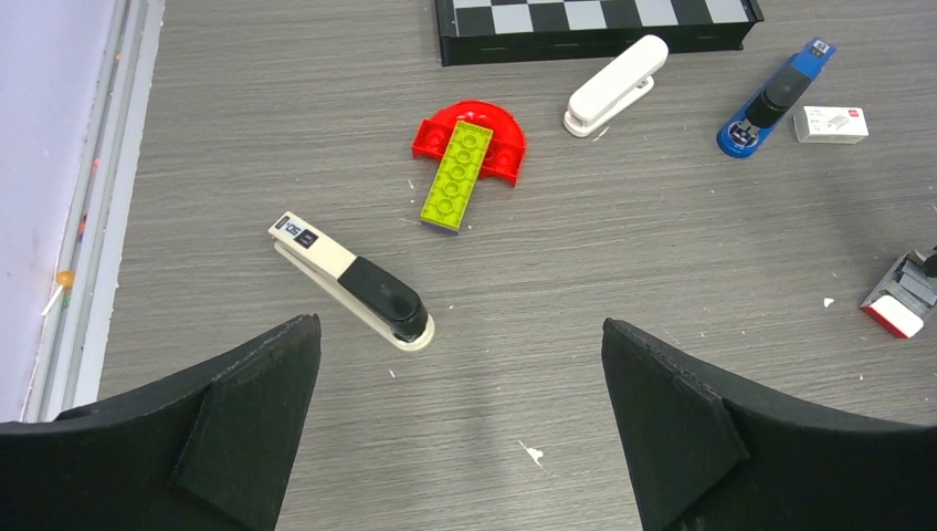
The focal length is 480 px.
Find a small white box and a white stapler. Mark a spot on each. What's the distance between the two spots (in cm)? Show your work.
Small white box: at (824, 124), depth ≈ 43.8 cm
White stapler: at (619, 85), depth ≈ 41.1 cm
Offset in the image plane ≈ 20.2 cm
Depth offset = 43.8 - 41.1 = 2.7 cm
Straight-line distance = sqrt(offset in the image plane^2 + depth offset^2) = sqrt(20.2^2 + 2.7^2) = 20.4 cm
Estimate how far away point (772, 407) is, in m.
0.076
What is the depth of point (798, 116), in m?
0.452
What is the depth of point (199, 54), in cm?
46.7
